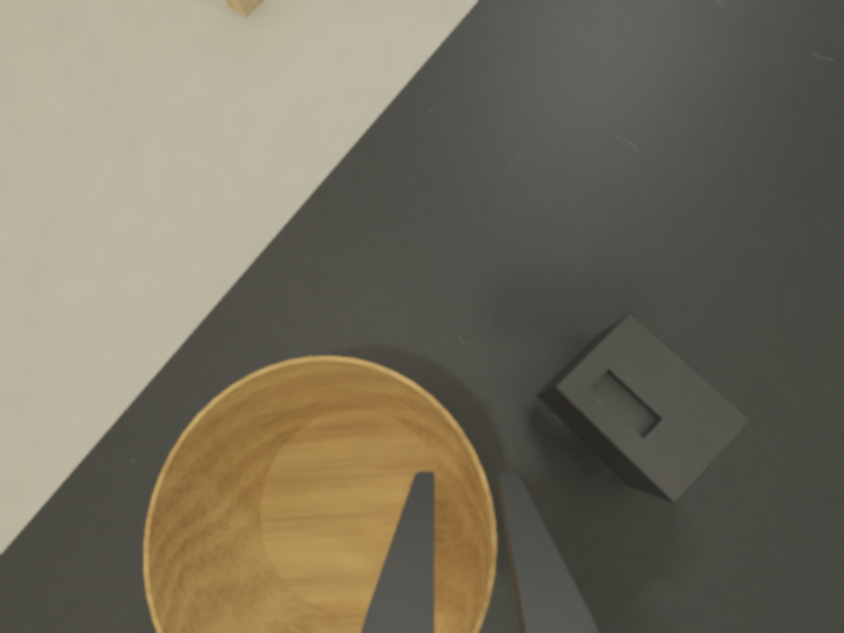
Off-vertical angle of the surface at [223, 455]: 17°
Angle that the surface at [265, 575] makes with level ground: 61°
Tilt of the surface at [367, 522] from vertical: 90°
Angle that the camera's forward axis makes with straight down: 14°
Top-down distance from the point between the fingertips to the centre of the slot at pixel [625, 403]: 0.07 metres
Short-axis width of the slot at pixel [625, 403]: 0.01 metres
